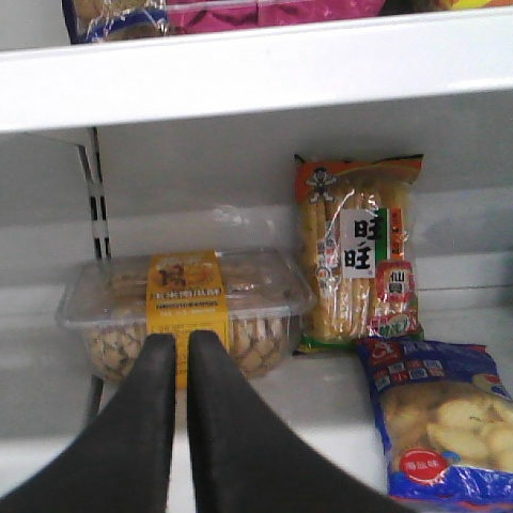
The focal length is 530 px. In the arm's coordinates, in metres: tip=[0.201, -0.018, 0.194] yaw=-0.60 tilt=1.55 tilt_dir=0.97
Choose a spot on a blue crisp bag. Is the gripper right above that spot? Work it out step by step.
Blue crisp bag: pixel (440, 418)
Spot straight below the gripper: (178, 371)
Gap right in the image ≈ 0.181 m
Gap up in the image ≈ 0.211 m (as if seen from straight overhead; perspective puts the point's pixel below the landing spot)
Image right, in the arm's axes = (cos(yaw), sin(yaw)) = (cos(-0.60), sin(-0.60)) = (0.825, -0.565)
Image up, in the arm's axes = (-sin(yaw), cos(yaw)) = (0.565, 0.825)
Move = gap right × image right + gap up × image up = 0.181 × (0.825, -0.565) + 0.211 × (0.565, 0.825) = (0.269, 0.072) m
Goal = tip + move = (0.201, -0.018) + (0.269, 0.072) = (0.470, 0.054) m
Length of the move = √(0.269² + 0.072²) = 0.278 m
Lined up (within 0.02 m)? 0.278 ≥ 0.02, so no
